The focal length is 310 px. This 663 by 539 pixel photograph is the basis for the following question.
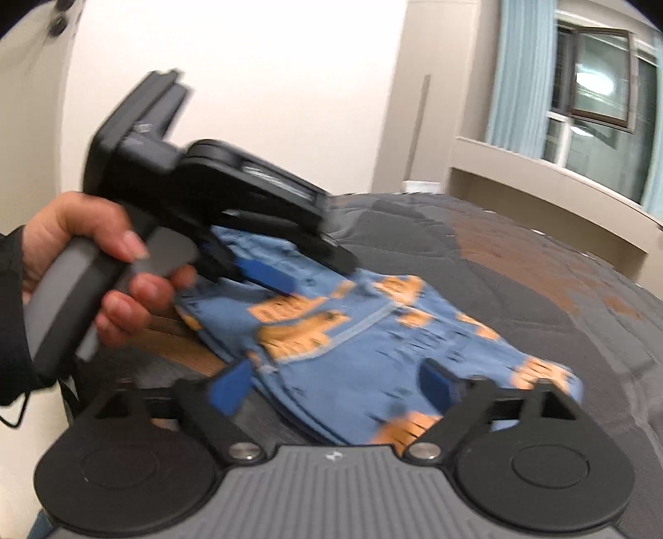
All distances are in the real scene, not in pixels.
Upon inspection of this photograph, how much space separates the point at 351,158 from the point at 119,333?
1855 mm

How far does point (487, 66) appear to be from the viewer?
1509 millimetres

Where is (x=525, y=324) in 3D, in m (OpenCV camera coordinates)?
(0.222, 0.044, 0.310)

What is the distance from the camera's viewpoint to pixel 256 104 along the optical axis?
3.950 ft

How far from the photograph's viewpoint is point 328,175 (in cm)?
172.2

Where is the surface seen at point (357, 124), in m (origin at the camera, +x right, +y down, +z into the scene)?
(0.132, -0.986, 1.687)

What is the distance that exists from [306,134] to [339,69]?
0.446 m

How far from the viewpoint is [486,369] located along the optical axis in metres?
0.201

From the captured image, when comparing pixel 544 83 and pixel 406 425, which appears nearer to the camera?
pixel 406 425

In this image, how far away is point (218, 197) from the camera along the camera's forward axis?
0.484 feet

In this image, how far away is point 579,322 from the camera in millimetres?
348

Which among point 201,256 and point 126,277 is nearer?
point 126,277

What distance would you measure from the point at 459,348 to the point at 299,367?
12.7cm

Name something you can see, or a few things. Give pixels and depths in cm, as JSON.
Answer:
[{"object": "previously pinched pants", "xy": [352, 344], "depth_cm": 20.4}]

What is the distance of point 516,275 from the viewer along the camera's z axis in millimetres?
470

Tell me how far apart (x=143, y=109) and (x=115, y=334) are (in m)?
0.122

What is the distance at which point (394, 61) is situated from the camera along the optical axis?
5.302ft

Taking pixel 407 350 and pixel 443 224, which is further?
pixel 443 224
